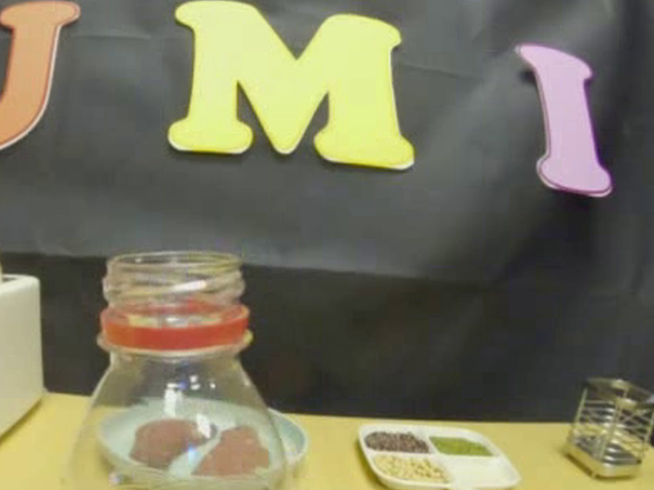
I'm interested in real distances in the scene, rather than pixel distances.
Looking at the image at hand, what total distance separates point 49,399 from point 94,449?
57.7cm

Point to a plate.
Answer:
(286, 432)

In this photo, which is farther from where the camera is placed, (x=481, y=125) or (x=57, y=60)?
(x=481, y=125)

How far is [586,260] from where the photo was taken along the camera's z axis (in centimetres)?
84.5

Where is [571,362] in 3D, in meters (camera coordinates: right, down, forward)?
(0.436, 0.197, 0.837)

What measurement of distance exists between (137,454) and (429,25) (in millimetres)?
909

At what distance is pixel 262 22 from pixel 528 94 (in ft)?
1.464

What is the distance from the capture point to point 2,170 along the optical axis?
0.638 m

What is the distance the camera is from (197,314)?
106 mm

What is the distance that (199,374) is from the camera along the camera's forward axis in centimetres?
10.5

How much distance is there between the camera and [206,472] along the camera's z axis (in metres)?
0.095

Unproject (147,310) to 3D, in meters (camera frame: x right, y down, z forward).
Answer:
(-0.036, 0.015, 0.103)

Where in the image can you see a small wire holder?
(609, 427)

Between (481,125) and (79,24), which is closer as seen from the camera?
(79,24)

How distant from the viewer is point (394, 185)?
2.552ft

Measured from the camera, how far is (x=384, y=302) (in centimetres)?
75.8

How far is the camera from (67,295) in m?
0.649

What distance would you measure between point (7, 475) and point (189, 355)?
15.39 inches
